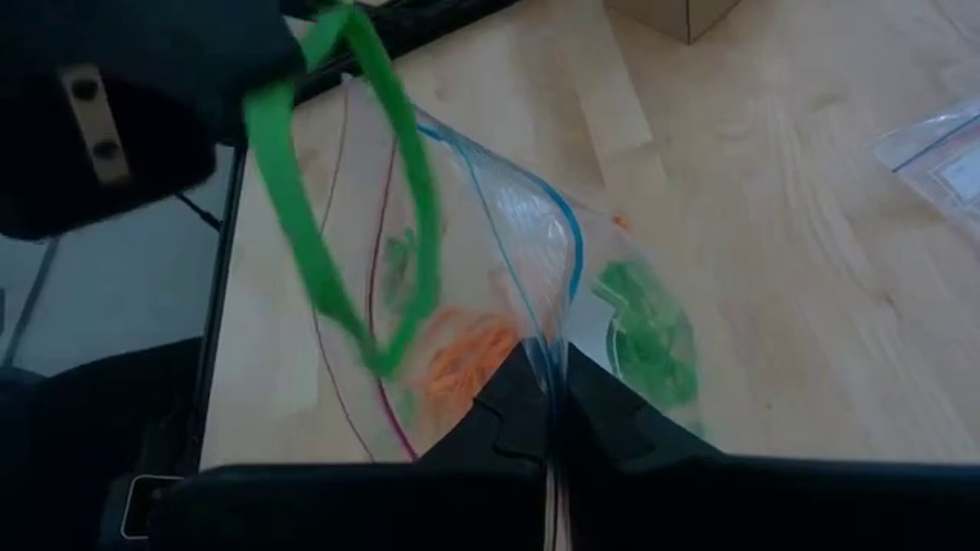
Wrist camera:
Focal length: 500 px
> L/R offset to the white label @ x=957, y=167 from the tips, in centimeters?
right by 25.3 cm
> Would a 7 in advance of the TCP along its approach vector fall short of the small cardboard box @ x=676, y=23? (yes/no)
yes
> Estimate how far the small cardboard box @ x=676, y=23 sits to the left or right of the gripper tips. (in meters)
right by 0.132 m
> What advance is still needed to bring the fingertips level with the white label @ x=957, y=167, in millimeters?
188 mm
